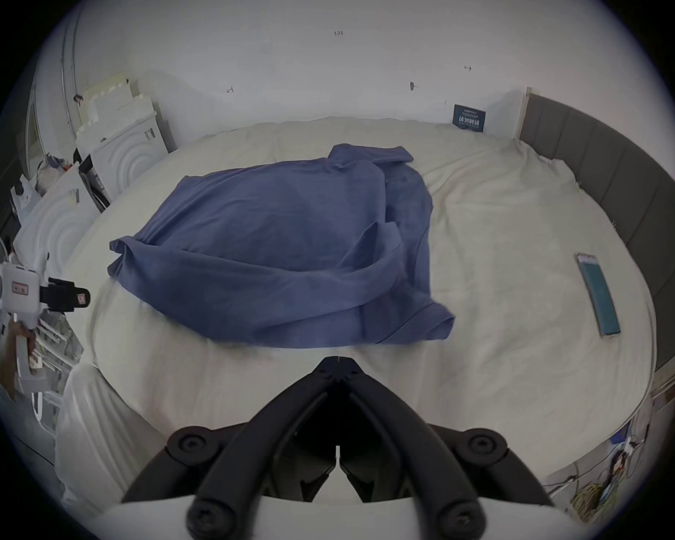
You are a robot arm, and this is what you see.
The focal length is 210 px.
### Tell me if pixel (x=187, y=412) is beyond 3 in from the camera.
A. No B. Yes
B.

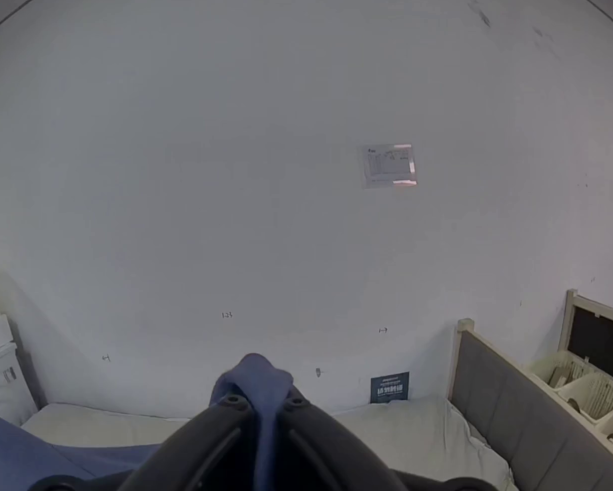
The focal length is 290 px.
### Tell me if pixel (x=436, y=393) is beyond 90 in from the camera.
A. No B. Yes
A.

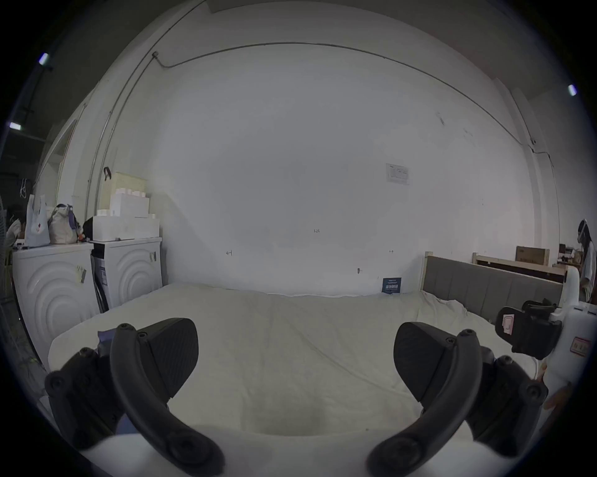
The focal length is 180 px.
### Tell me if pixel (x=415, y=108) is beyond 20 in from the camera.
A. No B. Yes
B.

